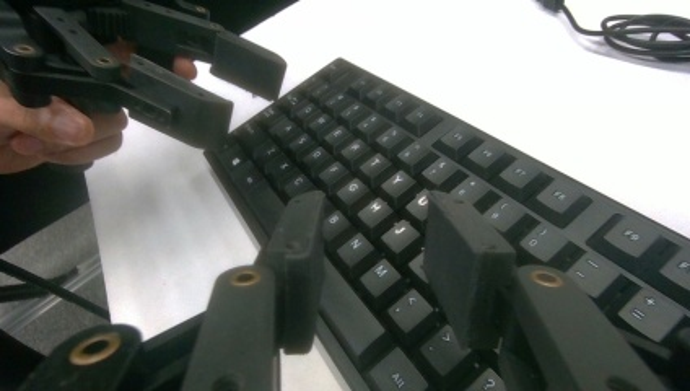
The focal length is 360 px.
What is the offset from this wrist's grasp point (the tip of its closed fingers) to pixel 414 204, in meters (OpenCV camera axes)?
(0.024, -0.002, 0.055)

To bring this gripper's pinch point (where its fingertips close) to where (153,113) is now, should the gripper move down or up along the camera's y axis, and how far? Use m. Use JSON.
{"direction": "up", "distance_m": 0.038}

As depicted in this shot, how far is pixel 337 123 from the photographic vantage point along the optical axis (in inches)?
9.05

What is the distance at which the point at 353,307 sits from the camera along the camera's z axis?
147 mm

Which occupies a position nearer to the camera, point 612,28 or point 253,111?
point 612,28

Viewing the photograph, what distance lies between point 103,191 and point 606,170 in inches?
13.55

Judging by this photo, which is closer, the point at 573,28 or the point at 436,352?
the point at 436,352

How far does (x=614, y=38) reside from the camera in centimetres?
22.3

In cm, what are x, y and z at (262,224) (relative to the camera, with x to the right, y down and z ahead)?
(-4.5, 1.6, 19.3)

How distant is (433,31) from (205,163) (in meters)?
0.216

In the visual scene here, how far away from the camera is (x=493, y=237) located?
0.077m

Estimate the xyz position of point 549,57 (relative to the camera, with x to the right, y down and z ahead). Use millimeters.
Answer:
(139, -93, 238)

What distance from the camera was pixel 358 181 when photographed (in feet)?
0.612

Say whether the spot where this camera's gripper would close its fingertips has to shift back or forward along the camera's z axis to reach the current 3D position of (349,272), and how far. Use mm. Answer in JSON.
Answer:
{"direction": "forward", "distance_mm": 47}

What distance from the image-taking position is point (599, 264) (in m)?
0.127

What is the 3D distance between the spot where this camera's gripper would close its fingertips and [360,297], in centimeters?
5.5

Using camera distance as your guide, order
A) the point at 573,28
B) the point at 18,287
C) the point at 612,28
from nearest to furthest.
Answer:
the point at 612,28
the point at 573,28
the point at 18,287

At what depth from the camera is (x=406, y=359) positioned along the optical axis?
0.128 meters

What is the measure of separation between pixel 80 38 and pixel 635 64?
291 mm

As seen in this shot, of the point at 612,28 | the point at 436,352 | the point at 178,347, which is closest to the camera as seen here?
the point at 178,347

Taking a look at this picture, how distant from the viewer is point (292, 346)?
7.5 centimetres

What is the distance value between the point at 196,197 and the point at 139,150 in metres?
0.105

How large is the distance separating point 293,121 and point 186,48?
0.259 feet

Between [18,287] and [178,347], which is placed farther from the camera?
[18,287]

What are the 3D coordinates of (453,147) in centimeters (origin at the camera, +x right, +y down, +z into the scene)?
(5.6, -2.5, 18.1)

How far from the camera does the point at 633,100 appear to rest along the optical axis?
197 mm
